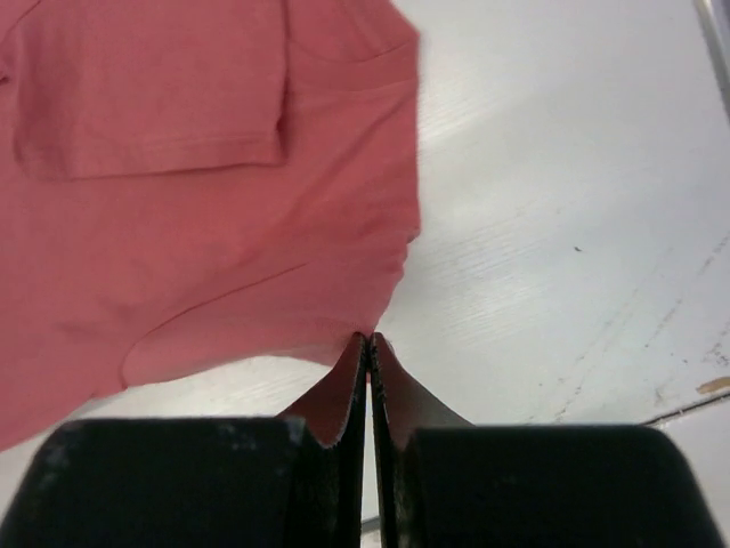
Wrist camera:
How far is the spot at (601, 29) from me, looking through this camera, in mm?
294 mm
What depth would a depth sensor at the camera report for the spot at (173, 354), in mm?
344 mm
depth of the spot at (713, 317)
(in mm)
324 mm
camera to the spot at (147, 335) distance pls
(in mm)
343 mm
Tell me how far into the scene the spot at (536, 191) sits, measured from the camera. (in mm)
314 mm
